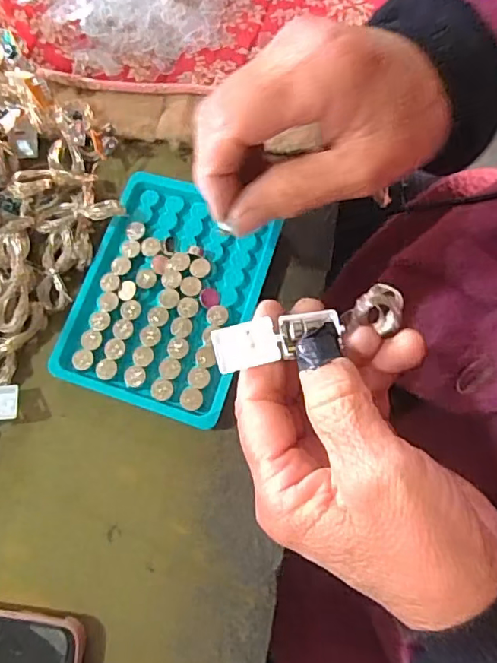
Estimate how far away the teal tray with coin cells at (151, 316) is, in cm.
29.3
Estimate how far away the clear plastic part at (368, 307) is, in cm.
27.2
